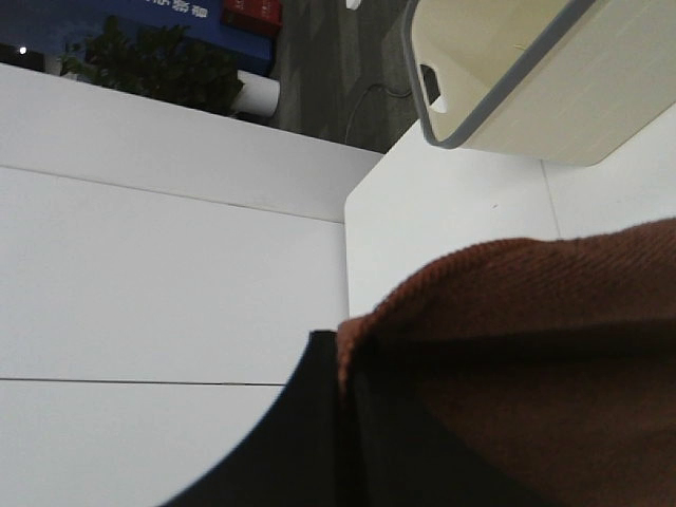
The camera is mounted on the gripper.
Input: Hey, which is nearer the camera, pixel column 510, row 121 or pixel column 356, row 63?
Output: pixel column 510, row 121
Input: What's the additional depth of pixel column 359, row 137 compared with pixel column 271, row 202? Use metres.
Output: 1.79 metres
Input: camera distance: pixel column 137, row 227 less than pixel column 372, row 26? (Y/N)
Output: Y
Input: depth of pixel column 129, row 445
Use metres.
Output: 0.87 metres
